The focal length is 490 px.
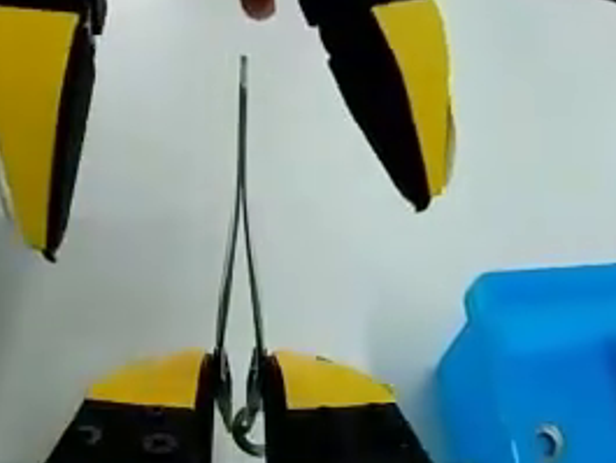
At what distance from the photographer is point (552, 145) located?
1.033ft

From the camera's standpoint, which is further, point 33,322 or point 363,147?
point 363,147

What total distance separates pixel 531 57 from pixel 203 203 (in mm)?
345

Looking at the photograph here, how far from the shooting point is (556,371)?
0.636 ft

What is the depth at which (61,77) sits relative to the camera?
0.267 feet

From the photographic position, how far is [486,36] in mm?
426

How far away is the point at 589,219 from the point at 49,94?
0.954 ft

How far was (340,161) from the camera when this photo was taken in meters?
0.274

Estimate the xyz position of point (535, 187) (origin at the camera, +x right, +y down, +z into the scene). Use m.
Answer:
(0.141, -0.022, 0.281)

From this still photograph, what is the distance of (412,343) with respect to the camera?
0.202 metres

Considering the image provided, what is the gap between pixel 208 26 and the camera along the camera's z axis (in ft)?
1.200

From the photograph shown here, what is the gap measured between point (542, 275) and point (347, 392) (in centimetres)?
10.5

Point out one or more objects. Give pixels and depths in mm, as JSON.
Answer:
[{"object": "thin metal tweezers", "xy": [240, 226], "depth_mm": 231}]

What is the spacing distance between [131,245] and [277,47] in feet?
0.695

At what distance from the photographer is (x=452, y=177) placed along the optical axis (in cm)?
27.7

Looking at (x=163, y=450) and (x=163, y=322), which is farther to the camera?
(x=163, y=322)

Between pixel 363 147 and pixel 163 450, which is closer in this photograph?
pixel 163 450

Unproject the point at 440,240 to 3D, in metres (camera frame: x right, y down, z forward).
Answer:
(0.067, 0.006, 0.243)
